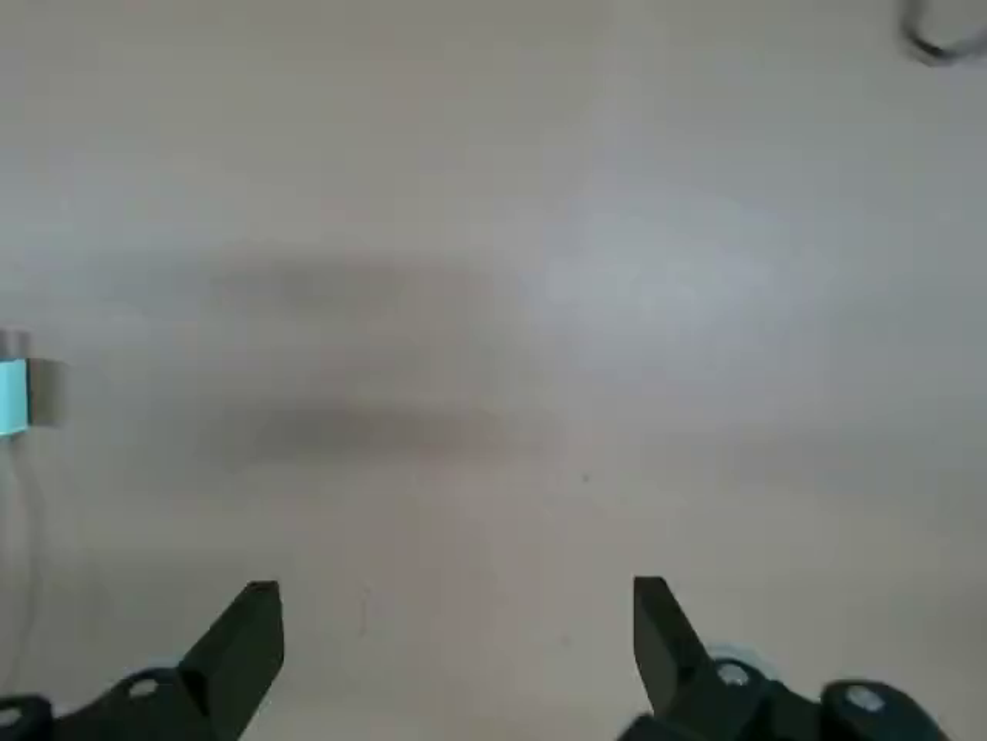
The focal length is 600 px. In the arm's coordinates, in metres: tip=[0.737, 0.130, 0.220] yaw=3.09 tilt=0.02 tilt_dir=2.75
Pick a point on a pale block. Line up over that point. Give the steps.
Pale block: at (14, 395)
Spot straight below the gripper: (476, 421)
Error right in the image ≈ -0.266 m
Error up in the image ≈ 0.022 m
Image right, in the arm's axes = (cos(yaw), sin(yaw)) = (cos(3.09), sin(3.09)) = (-0.999, 0.052)
Image up, in the arm's axes = (-sin(yaw), cos(yaw)) = (-0.052, -0.999)
Move = error right × image right + error up × image up = -0.266 × (-0.999, 0.052) + 0.022 × (-0.052, -0.999) = (0.265, -0.036) m
New position = tip + move = (0.737, 0.130) + (0.265, -0.036) = (1.002, 0.094) m
Length of the move = √(0.265² + (-0.036)²) = 0.267 m
Lined up before moving (within 0.02 m)? 0.267 ≥ 0.02, so no
